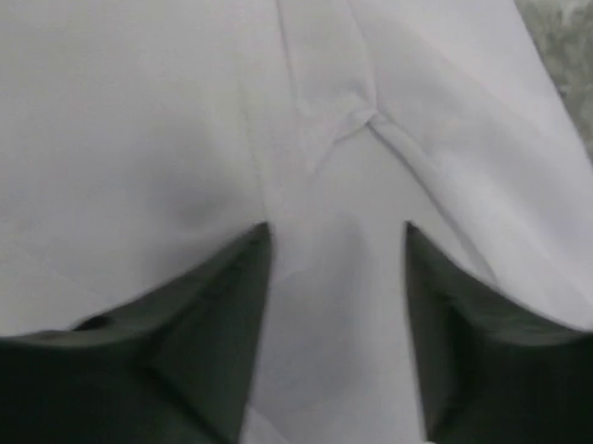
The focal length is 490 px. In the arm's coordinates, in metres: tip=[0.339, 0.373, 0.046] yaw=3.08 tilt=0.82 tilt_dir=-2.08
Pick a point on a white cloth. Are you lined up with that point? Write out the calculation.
White cloth: at (190, 63)
Spot straight below the gripper: (304, 216)
Gap right in the image: about -0.036 m
Gap up in the image: about 0.053 m
Image right, in the arm's axes = (cos(yaw), sin(yaw)) = (cos(3.08), sin(3.08)) = (-0.998, 0.062)
Image up, in the arm's axes = (-sin(yaw), cos(yaw)) = (-0.062, -0.998)
Move = gap right * image right + gap up * image up = -0.036 * (-0.998, 0.062) + 0.053 * (-0.062, -0.998) = (0.033, -0.055) m
Target = tip + move = (0.339, 0.373) + (0.033, -0.055) = (0.372, 0.318) m
Length of the move = sqrt(0.033^2 + (-0.055)^2) = 0.064 m
Lined up (within 0.02 m)? 0.064 >= 0.02, so no
